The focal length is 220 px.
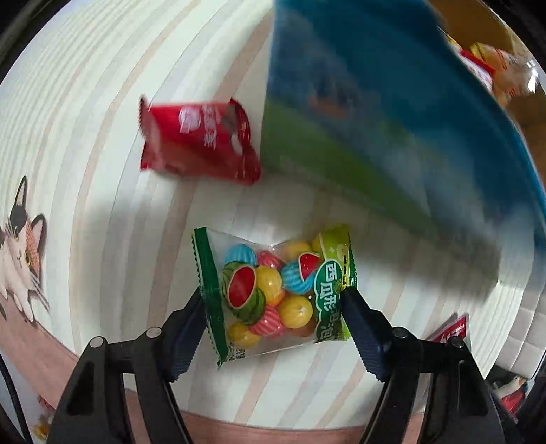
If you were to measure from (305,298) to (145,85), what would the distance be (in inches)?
7.69

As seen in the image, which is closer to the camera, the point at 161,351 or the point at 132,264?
the point at 161,351

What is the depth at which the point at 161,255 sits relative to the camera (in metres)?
0.129

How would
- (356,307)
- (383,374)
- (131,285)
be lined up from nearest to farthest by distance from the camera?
(383,374)
(356,307)
(131,285)

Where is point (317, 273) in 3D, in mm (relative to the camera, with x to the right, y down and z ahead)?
(21, 24, 99)

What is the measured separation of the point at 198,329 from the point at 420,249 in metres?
0.168

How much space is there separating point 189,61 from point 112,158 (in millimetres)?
100

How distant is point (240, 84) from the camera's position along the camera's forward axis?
137 mm

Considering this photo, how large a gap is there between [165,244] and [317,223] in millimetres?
101

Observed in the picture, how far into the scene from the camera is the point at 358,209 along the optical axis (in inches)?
5.50

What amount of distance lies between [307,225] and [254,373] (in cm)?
12.0

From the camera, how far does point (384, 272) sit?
0.470ft

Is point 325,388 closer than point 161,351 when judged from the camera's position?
No

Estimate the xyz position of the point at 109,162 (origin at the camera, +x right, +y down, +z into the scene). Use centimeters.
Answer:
(-12.6, -4.7, 12.7)

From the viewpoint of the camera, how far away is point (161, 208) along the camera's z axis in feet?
0.427

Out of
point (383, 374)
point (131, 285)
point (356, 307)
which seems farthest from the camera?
point (131, 285)

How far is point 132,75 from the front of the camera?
12.7 centimetres

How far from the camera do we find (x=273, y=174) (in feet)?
0.439

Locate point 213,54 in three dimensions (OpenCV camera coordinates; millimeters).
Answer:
(-50, -140, 135)

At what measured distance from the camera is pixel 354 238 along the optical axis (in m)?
0.140

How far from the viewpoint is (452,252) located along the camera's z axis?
152 mm

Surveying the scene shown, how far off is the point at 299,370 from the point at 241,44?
0.272m

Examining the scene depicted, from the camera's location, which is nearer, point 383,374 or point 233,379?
point 383,374
